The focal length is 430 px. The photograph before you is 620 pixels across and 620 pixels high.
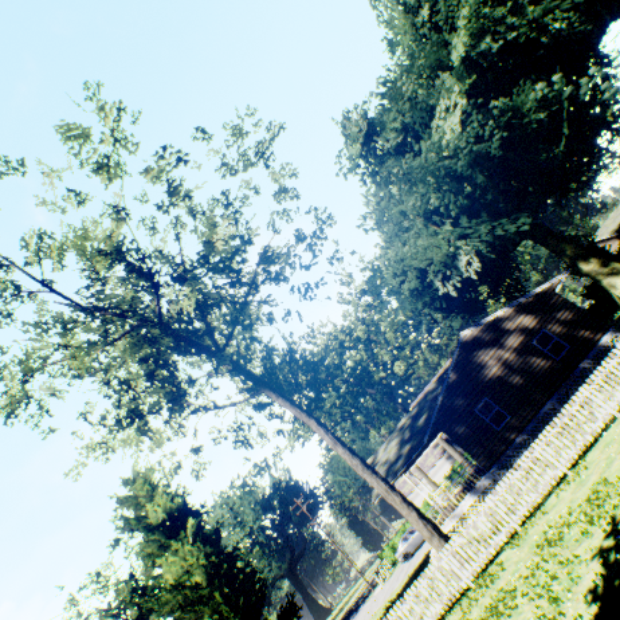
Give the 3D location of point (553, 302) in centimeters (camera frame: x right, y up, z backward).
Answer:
(1374, 46, -2432)

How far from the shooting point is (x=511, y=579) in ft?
39.2

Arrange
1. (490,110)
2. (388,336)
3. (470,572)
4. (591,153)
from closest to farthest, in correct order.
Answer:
(470,572) < (490,110) < (591,153) < (388,336)

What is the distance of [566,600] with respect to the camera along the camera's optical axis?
856 cm

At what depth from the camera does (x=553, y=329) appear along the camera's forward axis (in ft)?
78.9

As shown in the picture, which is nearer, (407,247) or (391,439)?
(391,439)

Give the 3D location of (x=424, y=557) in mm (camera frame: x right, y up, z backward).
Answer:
(8044, -17303, -30935)

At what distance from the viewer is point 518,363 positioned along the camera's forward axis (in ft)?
79.8

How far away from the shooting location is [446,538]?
661 inches

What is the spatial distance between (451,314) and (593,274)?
11.3 metres

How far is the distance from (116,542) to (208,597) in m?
26.8

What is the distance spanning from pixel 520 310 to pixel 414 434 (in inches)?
382

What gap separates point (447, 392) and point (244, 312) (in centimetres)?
1370

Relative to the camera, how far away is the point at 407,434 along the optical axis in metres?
27.8

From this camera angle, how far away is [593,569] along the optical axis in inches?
335

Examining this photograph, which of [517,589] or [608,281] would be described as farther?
[608,281]

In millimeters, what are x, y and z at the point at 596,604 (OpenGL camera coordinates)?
(4784, -4903, -7416)

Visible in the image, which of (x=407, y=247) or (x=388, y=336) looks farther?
(x=388, y=336)

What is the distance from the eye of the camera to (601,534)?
30.5ft

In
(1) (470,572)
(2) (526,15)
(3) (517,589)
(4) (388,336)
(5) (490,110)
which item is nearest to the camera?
(3) (517,589)

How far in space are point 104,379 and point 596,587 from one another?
1871 centimetres

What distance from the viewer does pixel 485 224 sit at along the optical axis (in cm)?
3004

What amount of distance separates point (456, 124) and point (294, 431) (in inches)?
1349
